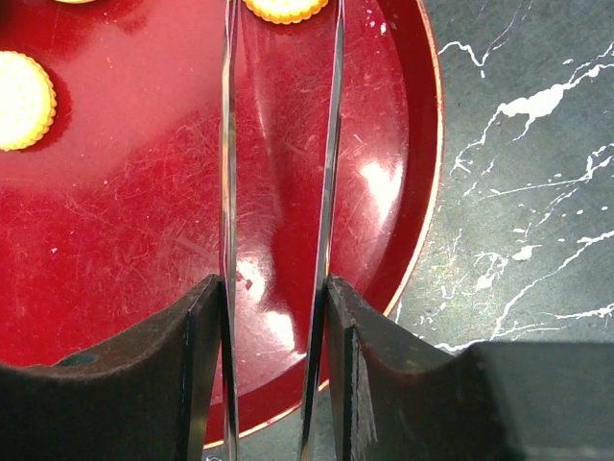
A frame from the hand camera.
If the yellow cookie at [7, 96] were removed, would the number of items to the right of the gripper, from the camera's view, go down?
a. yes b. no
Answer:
b
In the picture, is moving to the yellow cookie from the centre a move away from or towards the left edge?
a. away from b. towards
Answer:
b
